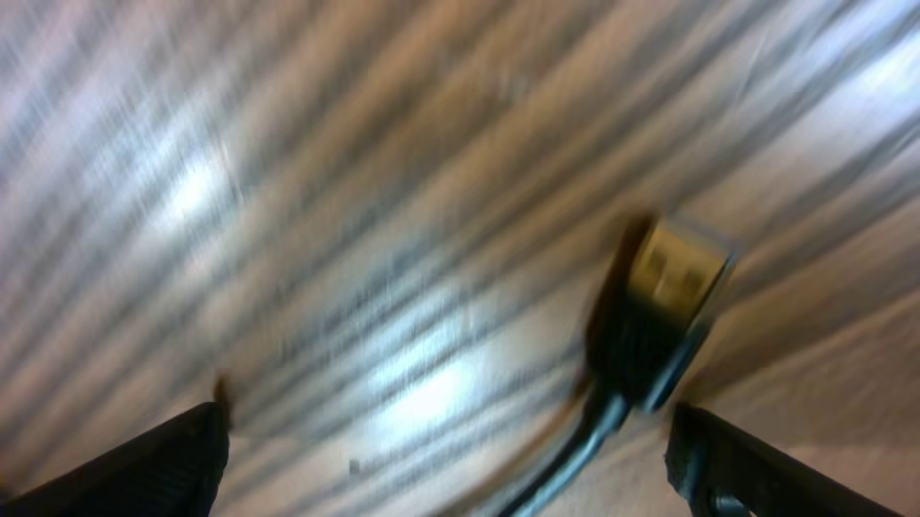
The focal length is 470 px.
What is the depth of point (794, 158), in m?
0.068
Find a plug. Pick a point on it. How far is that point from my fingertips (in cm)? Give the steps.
Where the fingertips would meet: at (454, 428), depth ≈ 9.5 cm
Plug: at (653, 323), depth ≈ 7.5 cm
Ahead = object depth − fingertip depth = 7.5 − 9.5 = -2.0 cm
Right of the fingertips ≈ 3.2 cm
Down from the fingertips ≈ -2.4 cm
Straight-line distance = √(ahead² + right² + down²) = √((-2.0)² + 3.2² + (-2.4)²) = 4.5 cm
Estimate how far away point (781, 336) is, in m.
0.084
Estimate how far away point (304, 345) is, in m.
0.088
